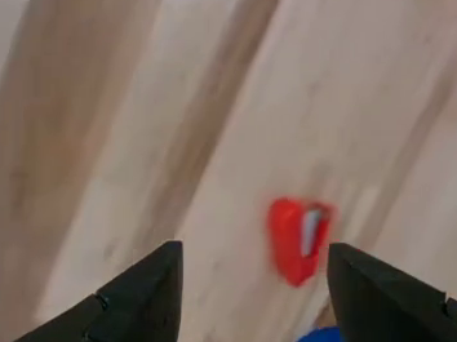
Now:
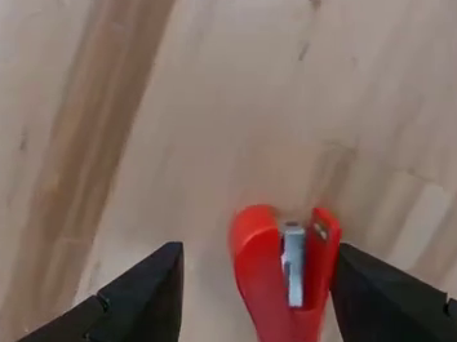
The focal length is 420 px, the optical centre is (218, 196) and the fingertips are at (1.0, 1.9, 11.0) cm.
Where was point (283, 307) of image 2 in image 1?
[297, 256]
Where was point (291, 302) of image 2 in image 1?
[301, 254]
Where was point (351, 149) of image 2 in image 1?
[328, 166]
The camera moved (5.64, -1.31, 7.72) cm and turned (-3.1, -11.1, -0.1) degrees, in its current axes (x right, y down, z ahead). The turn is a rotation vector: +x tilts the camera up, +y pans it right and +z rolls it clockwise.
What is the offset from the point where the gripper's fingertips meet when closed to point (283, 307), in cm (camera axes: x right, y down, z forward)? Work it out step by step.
In image 1: (297, 256)
Lens distortion: small
With the camera's turn undone = (297, 256) rotated by (3.1, 11.1, 0.1) degrees = (385, 236)
Disparity in x = 385 - 283 = 102 px
Pixels from centre = 385 - 218 = 167 px
Depth = (focal length * move right - pixels from centre * move ahead) / disparity = (420 * 5.64 - 167 * 7.72) / 102 = (2368.8 - 1289.24) / 102 = 1079.56 / 102 = 10.6 cm
Right of the camera = (x - centre x) * depth / focal length = (283 - 218) * 10.6 / 420 = 1.6 cm
Down from the camera = (y - centre y) * depth / focal length = (307 - 196) * 10.6 / 420 = 2.8 cm
Offset = (right, down, depth) - fingertips = (1.6, 2.8, 10.6) - (1.0, 1.9, 11.0) = (0.6, 0.9, -0.4) cm
Between the fingers? yes
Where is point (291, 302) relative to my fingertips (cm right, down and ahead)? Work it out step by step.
In image 1: (301, 254)
Lens distortion: small
With the camera's turn undone = (301, 254) rotated by (3.1, 11.1, 0.1) degrees = (389, 234)
Disparity in x = 389 - 291 = 98 px
Pixels from centre = 389 - 218 = 171 px
Depth = (focal length * move right - pixels from centre * move ahead) / disparity = (420 * 5.64 - 171 * 7.72) / 98 = (2368.8 - 1320.12) / 98 = 1048.68 / 98 = 10.7 cm
Right of the camera = (x - centre x) * depth / focal length = (291 - 218) * 10.7 / 420 = 1.9 cm
Down from the camera = (y - centre y) * depth / focal length = (302 - 196) * 10.7 / 420 = 2.7 cm
Offset = (right, down, depth) - fingertips = (1.9, 2.7, 10.7) - (1.0, 1.9, 11.0) = (0.9, 0.8, -0.3) cm
Between the fingers? yes
